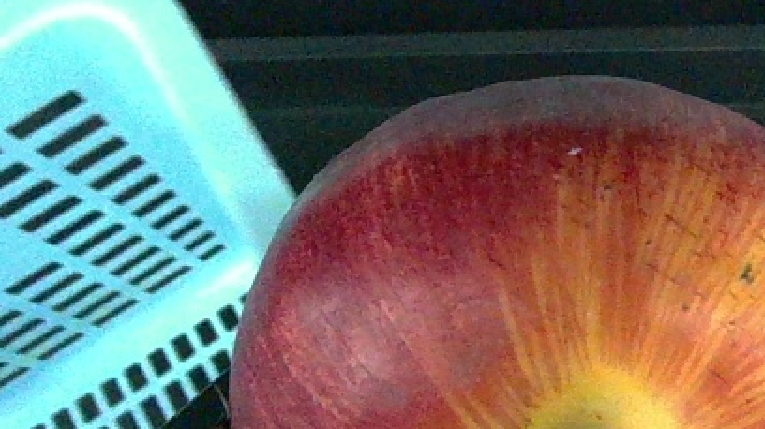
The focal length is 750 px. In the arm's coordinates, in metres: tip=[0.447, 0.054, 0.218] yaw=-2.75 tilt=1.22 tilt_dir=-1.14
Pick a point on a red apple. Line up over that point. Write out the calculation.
Red apple: pixel (578, 373)
Where the gripper would land: (552, 378)
Error right in the image ≈ 0.003 m
Error up in the image ≈ -0.017 m
Image right, in the arm's axes = (cos(yaw), sin(yaw)) = (cos(-2.75), sin(-2.75)) = (-0.924, -0.382)
Image up, in the arm's axes = (-sin(yaw), cos(yaw)) = (0.382, -0.924)
Move = error right × image right + error up × image up = 0.003 × (-0.924, -0.382) + (-0.017) × (0.382, -0.924) = (-0.009, 0.015) m
Target = tip + move = (0.447, 0.054) + (-0.009, 0.015) = (0.438, 0.069) m
Length of the move = √((-0.009)² + 0.015²) = 0.017 m
Lined up already (within 0.02 m)? 0.017 < 0.02, so yes
